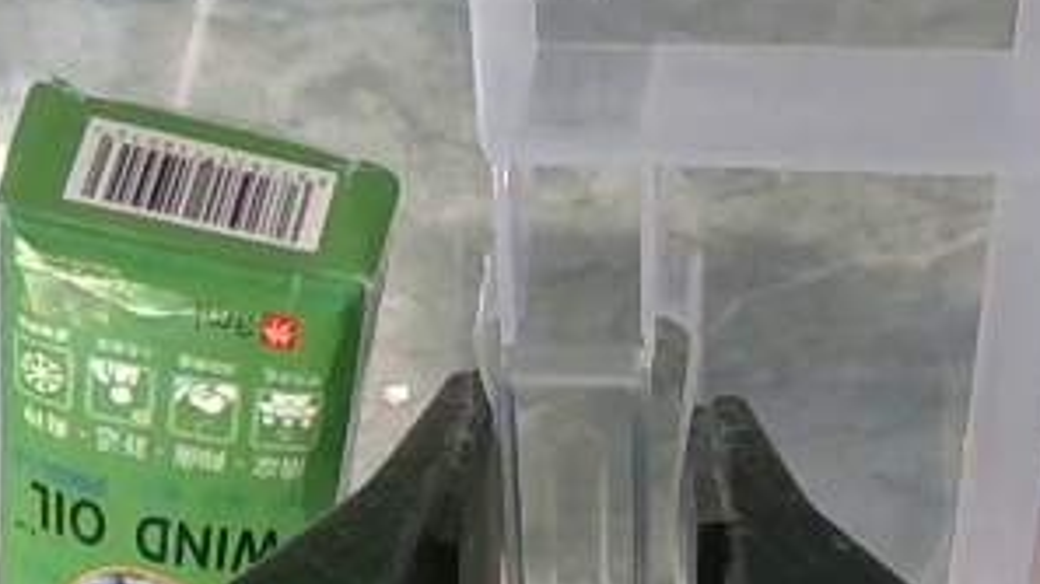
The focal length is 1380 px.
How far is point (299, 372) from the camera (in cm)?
12.9
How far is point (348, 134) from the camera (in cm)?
21.5
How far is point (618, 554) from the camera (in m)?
0.161
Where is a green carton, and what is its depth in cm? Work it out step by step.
Location: (194, 264)
Edge pixels: (0, 365), (347, 433)
Apparent span = sqrt((347 - 0)^2 + (433 - 365)^2) = 354 px
Physical span ≈ 3.4 cm
Distance from the camera = focal length * physical span / apparent span = 1380 * 3.4 / 354 = 13.3 cm
